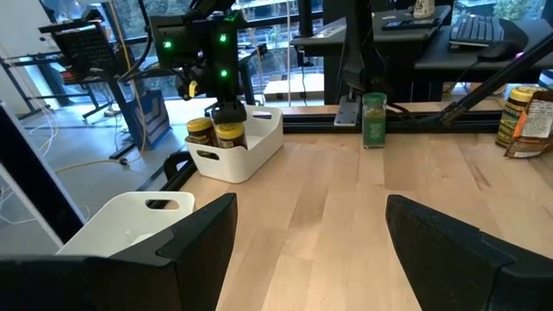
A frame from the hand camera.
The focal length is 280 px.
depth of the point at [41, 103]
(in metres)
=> 3.806 metres
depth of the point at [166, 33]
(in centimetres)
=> 41.0 centimetres
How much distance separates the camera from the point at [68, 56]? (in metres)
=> 2.085 metres
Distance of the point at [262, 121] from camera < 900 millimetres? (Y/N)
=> Y
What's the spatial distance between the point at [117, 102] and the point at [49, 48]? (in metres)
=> 1.829 metres
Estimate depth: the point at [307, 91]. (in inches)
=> 123.8 inches
